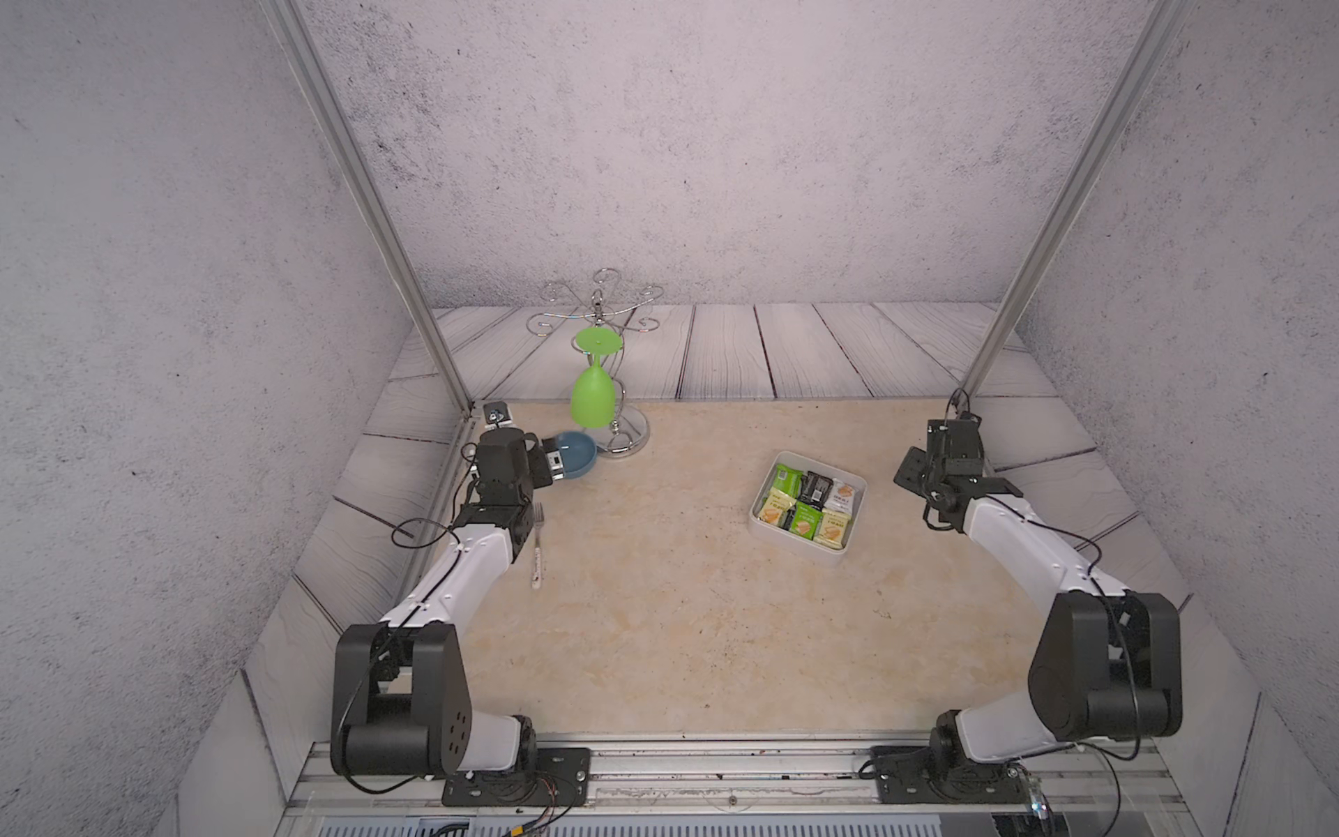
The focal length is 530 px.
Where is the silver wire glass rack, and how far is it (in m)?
(624, 436), 1.195 m
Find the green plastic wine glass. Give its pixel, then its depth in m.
(592, 401), 0.916 m
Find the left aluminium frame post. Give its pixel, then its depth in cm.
(408, 277), 99.9 cm
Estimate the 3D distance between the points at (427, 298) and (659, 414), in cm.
53.6
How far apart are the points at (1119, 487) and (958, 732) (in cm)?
48.5
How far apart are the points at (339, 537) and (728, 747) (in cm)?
68.2
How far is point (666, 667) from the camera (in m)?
0.851
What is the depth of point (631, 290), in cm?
105.9
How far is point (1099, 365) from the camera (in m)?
0.867
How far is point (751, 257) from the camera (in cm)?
100.5
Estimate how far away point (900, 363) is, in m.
1.203
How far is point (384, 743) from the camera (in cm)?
42.5
